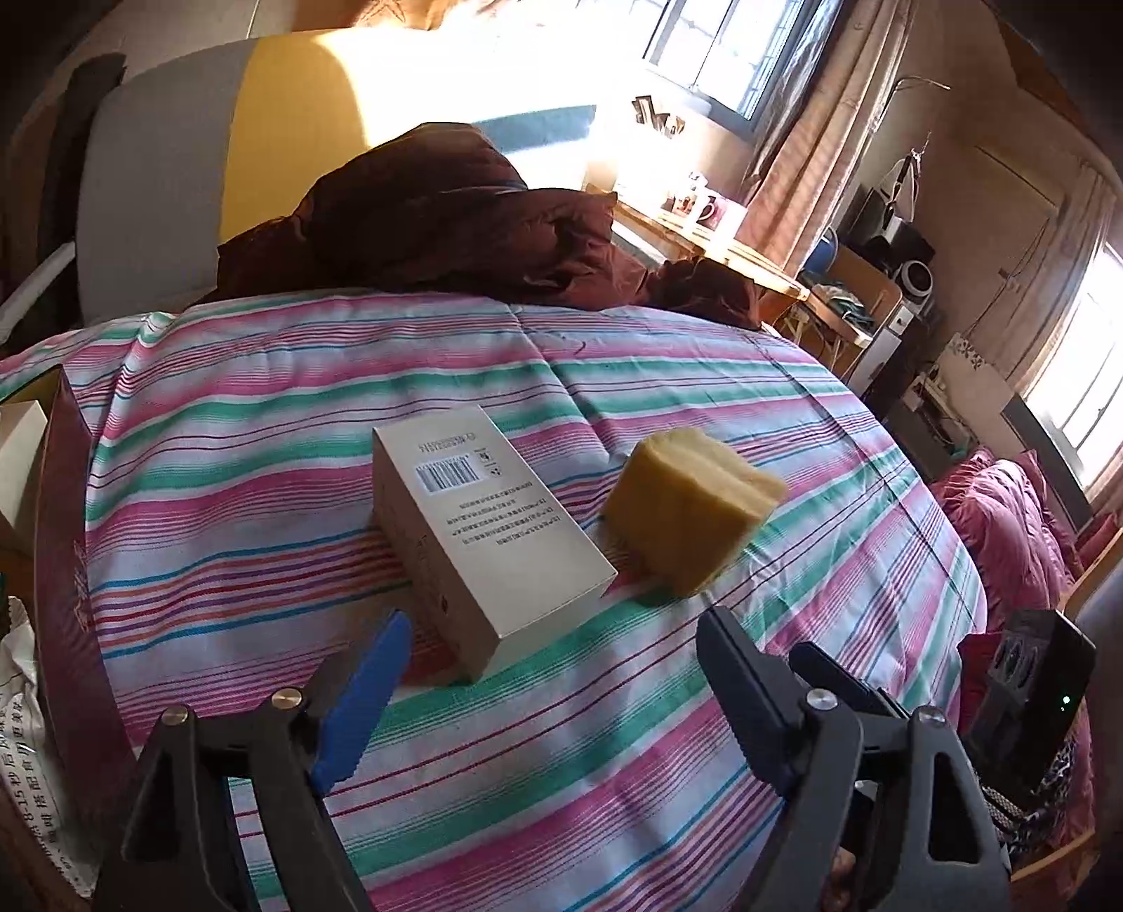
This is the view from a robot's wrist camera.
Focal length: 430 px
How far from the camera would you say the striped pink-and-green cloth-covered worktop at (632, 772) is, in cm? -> Approx. 14.3 cm.
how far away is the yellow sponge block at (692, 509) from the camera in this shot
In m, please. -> Approx. 0.190 m.
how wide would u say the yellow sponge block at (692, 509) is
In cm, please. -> Approx. 7.0 cm.
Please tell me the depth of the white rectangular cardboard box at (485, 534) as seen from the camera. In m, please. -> Approx. 0.143 m.
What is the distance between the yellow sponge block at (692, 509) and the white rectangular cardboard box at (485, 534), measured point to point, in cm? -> Approx. 9.9 cm.
